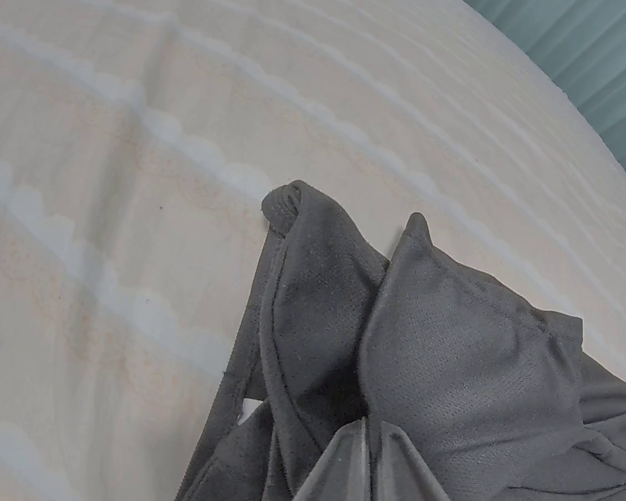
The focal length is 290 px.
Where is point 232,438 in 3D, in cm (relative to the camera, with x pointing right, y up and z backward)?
(-3.1, -6.4, -8.8)

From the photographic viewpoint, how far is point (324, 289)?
0.12m

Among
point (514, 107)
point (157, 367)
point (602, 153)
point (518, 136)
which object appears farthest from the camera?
point (602, 153)

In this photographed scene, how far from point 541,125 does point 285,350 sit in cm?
55.4

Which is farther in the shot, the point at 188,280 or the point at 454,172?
the point at 454,172

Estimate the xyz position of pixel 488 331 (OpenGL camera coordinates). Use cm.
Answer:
(9.7, -4.5, -13.7)

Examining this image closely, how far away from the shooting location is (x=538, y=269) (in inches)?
7.69

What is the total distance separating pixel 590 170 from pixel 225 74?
0.68m

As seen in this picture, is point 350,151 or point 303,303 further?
point 350,151

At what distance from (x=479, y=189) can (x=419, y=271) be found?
12.3 cm

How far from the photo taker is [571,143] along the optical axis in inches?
17.22

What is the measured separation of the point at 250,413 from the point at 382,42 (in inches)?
13.87

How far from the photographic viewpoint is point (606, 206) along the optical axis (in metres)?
0.38

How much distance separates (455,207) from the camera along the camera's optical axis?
0.622 feet

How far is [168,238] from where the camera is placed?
12.1 cm

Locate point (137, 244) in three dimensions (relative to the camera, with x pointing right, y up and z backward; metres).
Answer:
(-0.074, 0.004, -0.115)

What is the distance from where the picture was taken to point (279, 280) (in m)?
0.12

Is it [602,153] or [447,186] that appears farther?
[602,153]

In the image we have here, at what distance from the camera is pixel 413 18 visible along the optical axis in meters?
0.38

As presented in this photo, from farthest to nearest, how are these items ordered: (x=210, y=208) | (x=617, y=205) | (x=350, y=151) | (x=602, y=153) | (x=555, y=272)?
(x=602, y=153)
(x=617, y=205)
(x=555, y=272)
(x=350, y=151)
(x=210, y=208)

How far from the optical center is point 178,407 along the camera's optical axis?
0.09m

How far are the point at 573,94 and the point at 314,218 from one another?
1682mm

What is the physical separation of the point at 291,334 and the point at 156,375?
0.177ft
